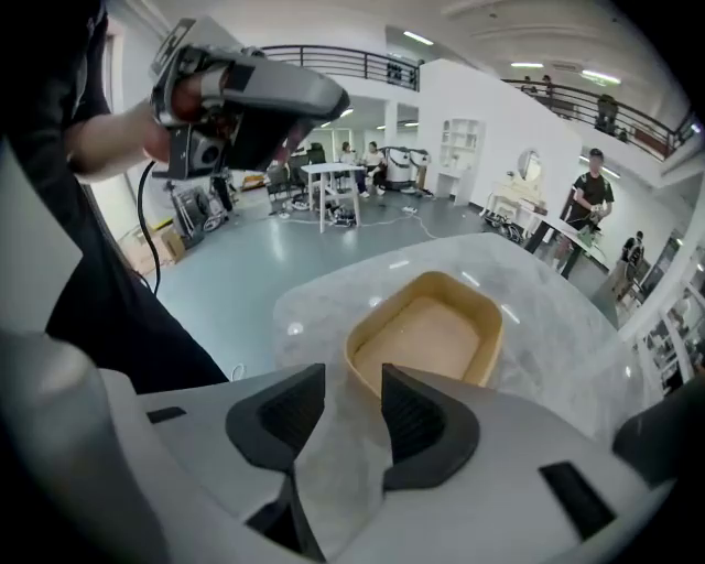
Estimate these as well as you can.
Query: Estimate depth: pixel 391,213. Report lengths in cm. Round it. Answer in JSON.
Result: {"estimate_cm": 254}
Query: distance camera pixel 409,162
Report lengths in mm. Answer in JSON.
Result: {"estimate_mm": 3471}
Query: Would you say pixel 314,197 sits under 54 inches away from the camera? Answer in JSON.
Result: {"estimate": false}
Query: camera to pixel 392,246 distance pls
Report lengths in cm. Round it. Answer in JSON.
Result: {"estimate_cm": 178}
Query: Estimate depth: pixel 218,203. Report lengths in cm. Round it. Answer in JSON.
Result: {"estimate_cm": 264}
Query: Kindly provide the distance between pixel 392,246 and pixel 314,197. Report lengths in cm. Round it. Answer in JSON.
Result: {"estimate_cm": 181}
